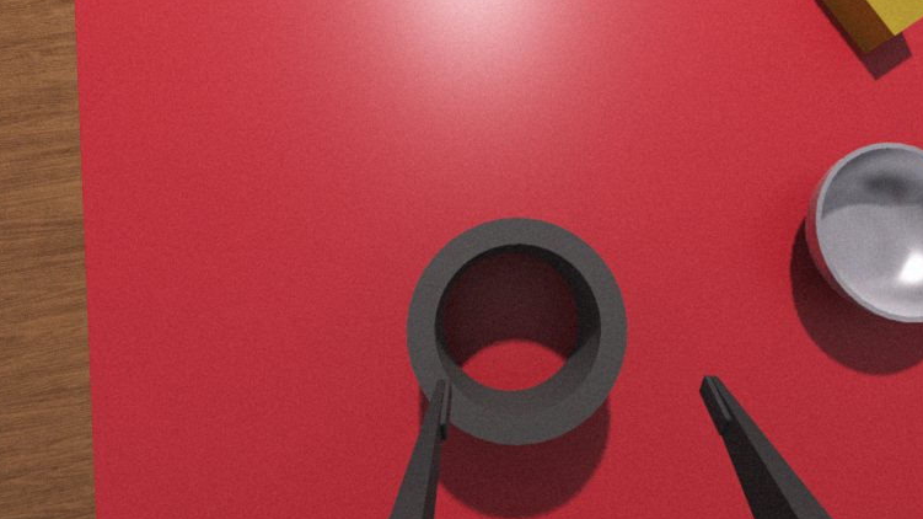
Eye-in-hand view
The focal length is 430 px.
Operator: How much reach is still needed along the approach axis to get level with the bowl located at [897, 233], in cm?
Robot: The bowl located at [897, 233] is 12.3 cm ahead.
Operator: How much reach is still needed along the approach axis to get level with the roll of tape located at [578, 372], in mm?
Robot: Around 47 mm forward.
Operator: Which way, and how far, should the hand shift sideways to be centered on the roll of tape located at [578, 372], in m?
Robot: 0.011 m to the right, more or less.
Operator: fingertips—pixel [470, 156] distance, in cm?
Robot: Close to 15.3 cm.
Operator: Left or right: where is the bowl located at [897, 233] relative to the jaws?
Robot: Looks like right.
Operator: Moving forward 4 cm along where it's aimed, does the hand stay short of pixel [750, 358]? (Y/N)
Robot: Y
